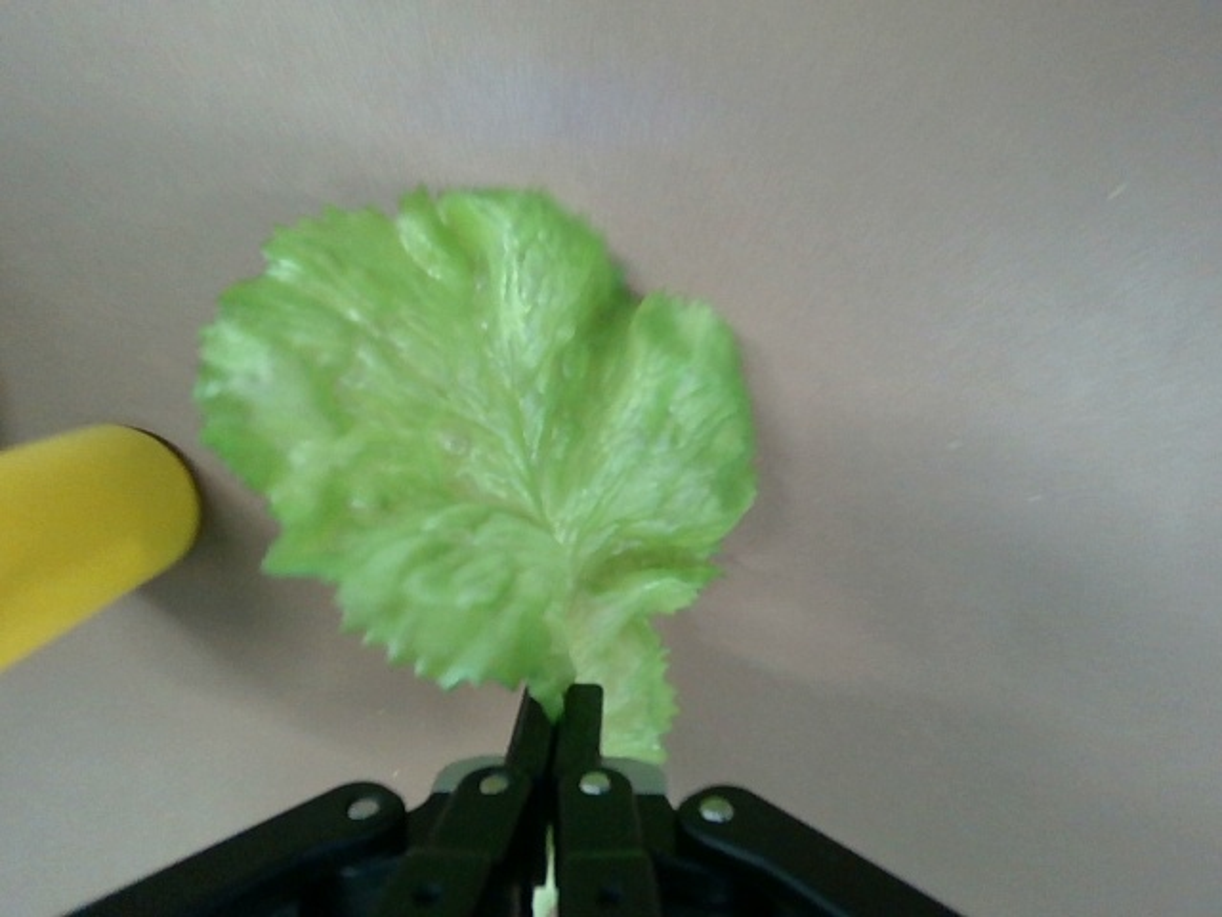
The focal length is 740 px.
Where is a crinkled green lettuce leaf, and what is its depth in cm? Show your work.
Pixel: (499, 447)
Edges: (211, 326), (726, 533)
Size in the image = sqrt((726 - 211)^2 + (533 - 326)^2) = 555 px
Actual size ≈ 11.9 cm
Distance = focal length * actual size / size in the image = 740 * 11.9 / 555 = 15.9 cm
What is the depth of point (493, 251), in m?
0.17
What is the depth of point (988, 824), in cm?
23.4
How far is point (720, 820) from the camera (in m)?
0.11
